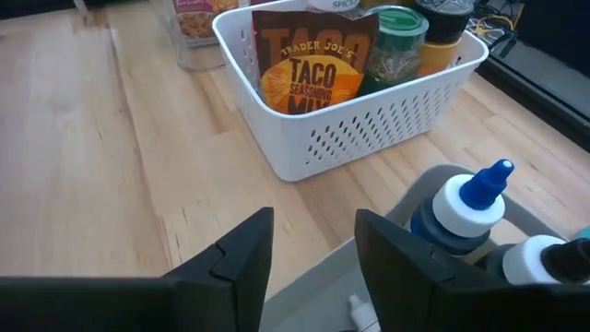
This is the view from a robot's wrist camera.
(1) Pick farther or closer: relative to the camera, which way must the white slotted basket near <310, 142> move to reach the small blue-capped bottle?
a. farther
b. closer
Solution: b.
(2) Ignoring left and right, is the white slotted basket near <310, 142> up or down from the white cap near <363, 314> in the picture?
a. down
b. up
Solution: b.
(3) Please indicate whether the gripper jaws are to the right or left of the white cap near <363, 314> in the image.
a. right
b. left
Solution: b.
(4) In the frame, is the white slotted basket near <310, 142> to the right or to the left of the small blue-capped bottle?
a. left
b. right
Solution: a.
